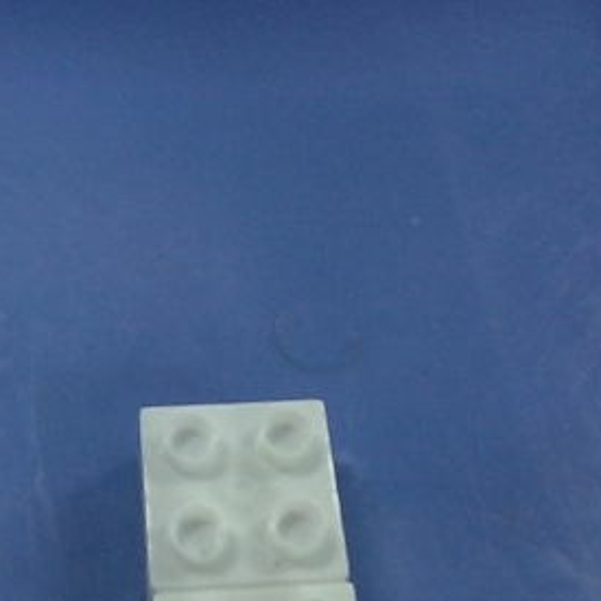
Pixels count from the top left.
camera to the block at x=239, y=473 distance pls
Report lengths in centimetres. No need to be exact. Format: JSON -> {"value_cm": 17}
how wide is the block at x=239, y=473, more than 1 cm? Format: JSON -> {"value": true}
